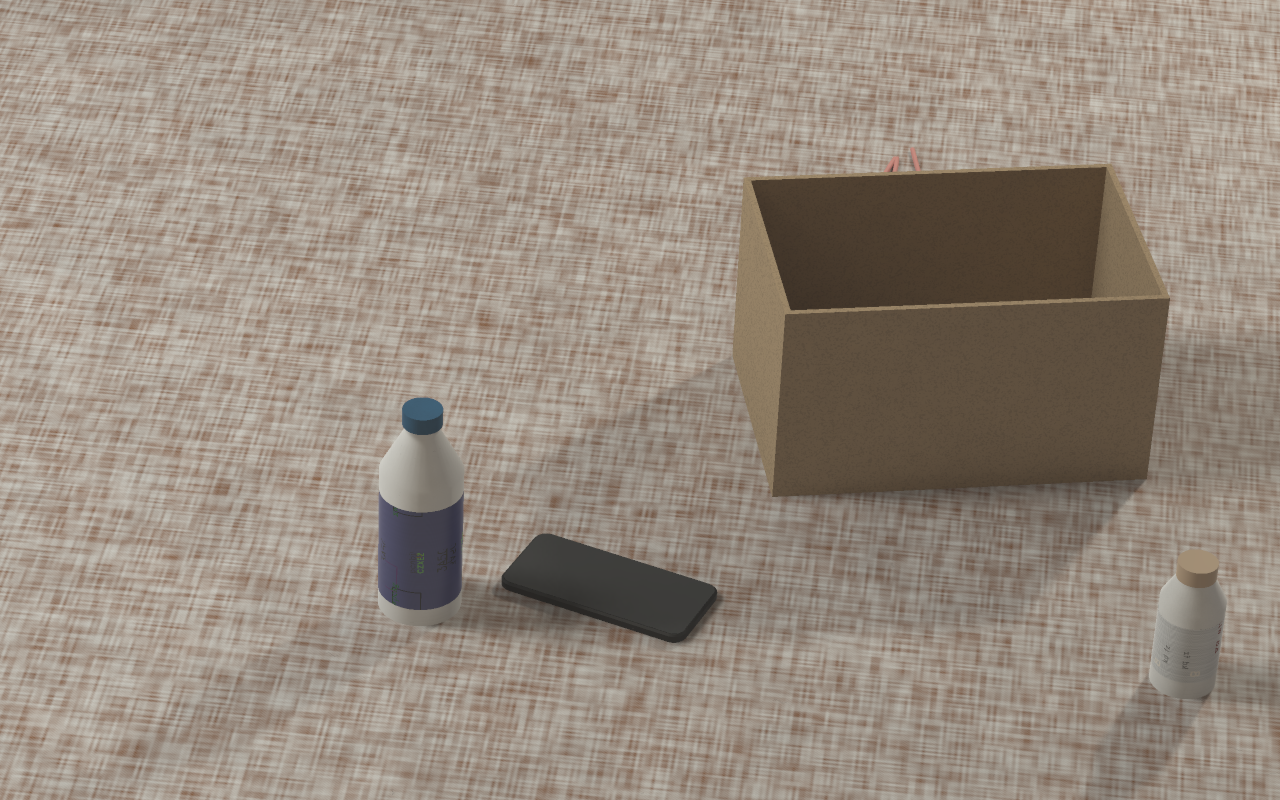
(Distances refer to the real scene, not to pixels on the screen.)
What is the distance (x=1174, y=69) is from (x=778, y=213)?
643mm

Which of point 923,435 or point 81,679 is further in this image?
point 923,435

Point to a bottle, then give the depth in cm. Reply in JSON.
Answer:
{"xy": [1189, 628], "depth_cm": 322.3}

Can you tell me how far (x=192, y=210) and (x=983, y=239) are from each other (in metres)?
0.685

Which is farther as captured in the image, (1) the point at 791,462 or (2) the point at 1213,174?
(2) the point at 1213,174

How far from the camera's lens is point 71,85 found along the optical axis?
3.930 metres

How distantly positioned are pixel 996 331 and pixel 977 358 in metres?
0.027

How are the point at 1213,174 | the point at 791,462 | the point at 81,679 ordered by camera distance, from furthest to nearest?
the point at 1213,174 → the point at 791,462 → the point at 81,679

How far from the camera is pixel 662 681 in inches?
127.98

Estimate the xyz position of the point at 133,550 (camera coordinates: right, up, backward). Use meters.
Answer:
(-0.384, -0.114, -3.358)

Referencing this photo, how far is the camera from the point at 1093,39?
407.5 cm

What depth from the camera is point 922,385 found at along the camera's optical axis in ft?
11.189

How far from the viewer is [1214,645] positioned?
324.0 cm

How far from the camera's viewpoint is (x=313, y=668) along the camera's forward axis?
127.81 inches

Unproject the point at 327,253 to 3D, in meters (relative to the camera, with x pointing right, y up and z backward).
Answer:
(-0.262, 0.123, -3.717)

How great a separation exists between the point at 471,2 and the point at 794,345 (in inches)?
32.65

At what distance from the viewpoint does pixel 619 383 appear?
3.573 m

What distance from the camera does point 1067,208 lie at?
357.2 cm
